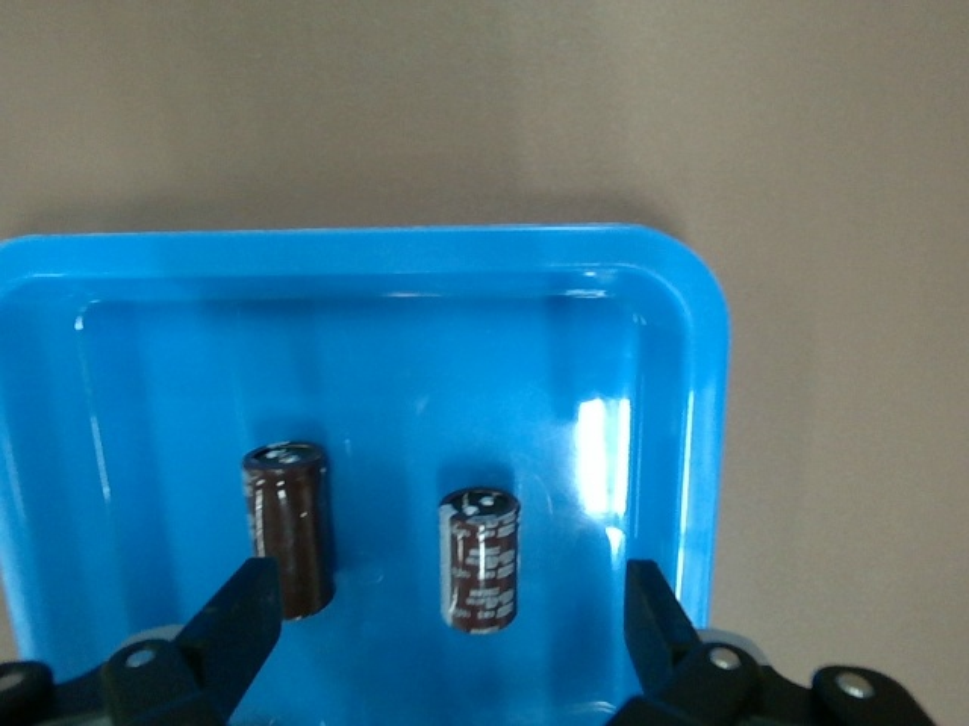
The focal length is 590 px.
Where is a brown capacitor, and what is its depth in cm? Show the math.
Pixel: (283, 472)
Opposite edges: (282, 444), (294, 617)
Apparent size = sqrt((294 - 282)**2 + (617 - 444)**2) = 173 px
True size ~ 6.5 cm
Depth = focal length * true size / apparent size = 590 * 6.5 / 173 = 22.2 cm
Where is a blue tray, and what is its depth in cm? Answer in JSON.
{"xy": [539, 362], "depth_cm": 22.1}
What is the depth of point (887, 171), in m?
0.20
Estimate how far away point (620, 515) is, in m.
0.23
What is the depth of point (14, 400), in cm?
21.2
